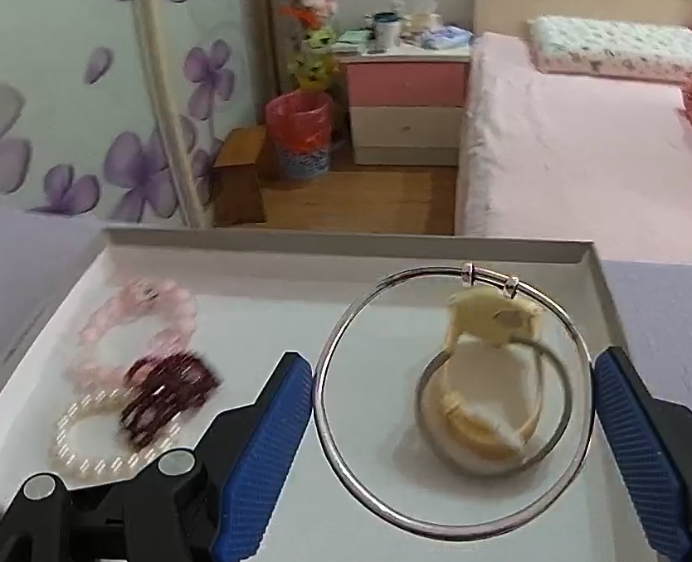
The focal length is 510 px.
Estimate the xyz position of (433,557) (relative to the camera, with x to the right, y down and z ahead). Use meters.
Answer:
(0.029, 0.109, 0.178)

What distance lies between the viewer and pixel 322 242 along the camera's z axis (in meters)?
0.305

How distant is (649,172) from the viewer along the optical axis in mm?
936

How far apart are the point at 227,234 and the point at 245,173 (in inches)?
55.44

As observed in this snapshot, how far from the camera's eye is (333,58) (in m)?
1.783

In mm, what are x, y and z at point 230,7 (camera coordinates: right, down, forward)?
(-476, -986, 1685)

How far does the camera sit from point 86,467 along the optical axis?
0.720 ft

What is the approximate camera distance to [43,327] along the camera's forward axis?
27.9 centimetres

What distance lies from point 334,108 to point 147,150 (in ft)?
2.703

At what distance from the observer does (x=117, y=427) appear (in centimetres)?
24.1

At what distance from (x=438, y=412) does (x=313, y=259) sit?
0.133 metres

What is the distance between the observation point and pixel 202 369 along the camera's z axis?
0.260 meters

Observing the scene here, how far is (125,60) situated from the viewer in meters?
1.232

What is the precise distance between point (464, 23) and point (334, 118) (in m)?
0.654

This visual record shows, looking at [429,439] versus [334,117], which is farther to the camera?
[334,117]

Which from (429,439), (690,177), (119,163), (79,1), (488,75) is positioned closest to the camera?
(429,439)

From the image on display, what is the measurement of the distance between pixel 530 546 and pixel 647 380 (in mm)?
111

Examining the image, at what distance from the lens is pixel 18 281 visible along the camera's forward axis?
0.358 m

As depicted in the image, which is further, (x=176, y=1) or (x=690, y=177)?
(x=176, y=1)

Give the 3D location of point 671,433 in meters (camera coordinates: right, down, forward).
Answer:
(0.055, 0.029, 0.074)

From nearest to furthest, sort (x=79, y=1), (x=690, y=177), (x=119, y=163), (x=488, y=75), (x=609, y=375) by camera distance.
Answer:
(x=609, y=375)
(x=690, y=177)
(x=79, y=1)
(x=119, y=163)
(x=488, y=75)

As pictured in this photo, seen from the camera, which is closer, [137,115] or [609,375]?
[609,375]

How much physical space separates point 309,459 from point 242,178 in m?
1.546
